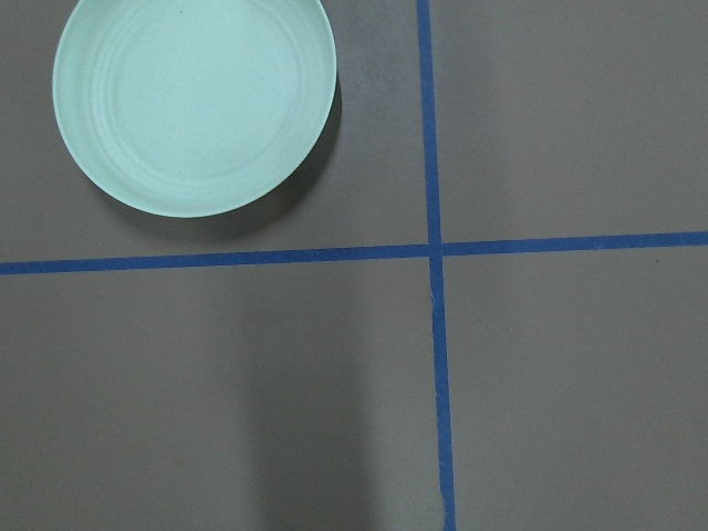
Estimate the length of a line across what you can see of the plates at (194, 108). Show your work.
Real span ~ 22.4 cm
Endpoints: (54, 108), (331, 108)
Span in pixels = 331 - 54 = 277 px
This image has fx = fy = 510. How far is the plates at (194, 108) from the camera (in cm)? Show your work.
Distance from the camera = focal length * real span / span in pixels = 510 * 22.4 / 277 = 41.2 cm
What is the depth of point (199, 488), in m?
0.401
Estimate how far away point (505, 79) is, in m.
0.406
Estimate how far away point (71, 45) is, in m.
0.415
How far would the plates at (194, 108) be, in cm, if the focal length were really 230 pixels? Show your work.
Distance from the camera = focal length * real span / span in pixels = 230 * 22.4 / 277 = 18.6 cm
